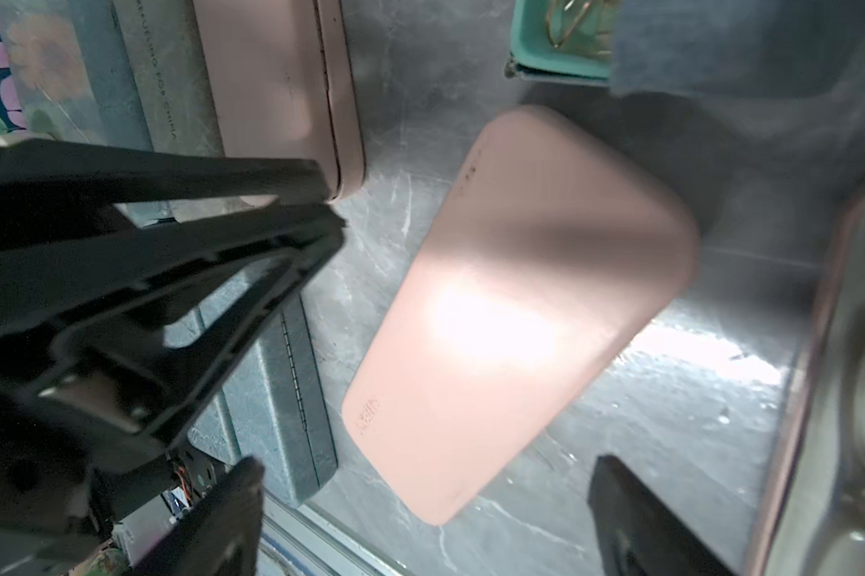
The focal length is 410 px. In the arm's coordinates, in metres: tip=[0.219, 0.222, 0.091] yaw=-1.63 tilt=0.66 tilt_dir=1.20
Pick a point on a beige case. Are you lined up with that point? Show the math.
Beige case: pixel (560, 246)
Going straight down, the gripper lands at: (505, 379)
Gap right in the picture ≈ 0.012 m
Gap up in the picture ≈ 0.043 m
Picture right, in the arm's axes = (cos(yaw), sin(yaw)) = (cos(-1.63), sin(-1.63)) = (-0.059, -0.998)
Picture up, in the arm's axes = (-sin(yaw), cos(yaw)) = (0.998, -0.059)
Move = gap right × picture right + gap up × picture up = 0.012 × (-0.059, -0.998) + 0.043 × (0.998, -0.059) = (0.042, -0.015) m
Goal = tip + move = (0.219, 0.222) + (0.042, -0.015) = (0.261, 0.207) m
Length of the move = √(0.042² + (-0.015)²) = 0.045 m
Lined up (within 0.02 m)? 0.045 ≥ 0.02, so no
